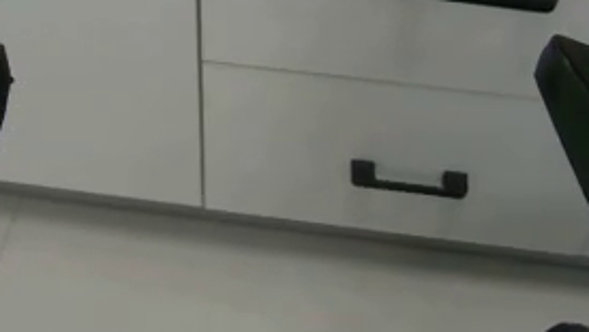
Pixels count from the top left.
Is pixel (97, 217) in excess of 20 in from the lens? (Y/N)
Y.
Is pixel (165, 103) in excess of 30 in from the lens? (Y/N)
N.
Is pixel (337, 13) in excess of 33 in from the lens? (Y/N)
N.
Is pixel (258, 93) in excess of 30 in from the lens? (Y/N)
N.
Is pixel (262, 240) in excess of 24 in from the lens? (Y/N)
Y.
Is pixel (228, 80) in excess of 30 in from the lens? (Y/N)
N.
